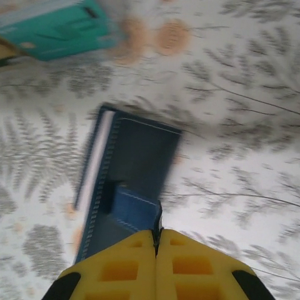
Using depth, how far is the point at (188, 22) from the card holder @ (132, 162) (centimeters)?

It's about 12.2 centimeters.

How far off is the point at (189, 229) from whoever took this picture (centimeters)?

I'd say 19.8 centimeters.

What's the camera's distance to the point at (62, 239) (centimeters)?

It's roughly 24.8 centimeters from the lens.

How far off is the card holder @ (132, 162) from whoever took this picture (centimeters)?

Roughly 20.9 centimeters from the viewpoint.

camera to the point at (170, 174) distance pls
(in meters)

It's roughly 0.202 meters from the lens.

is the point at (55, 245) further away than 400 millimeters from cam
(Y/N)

N

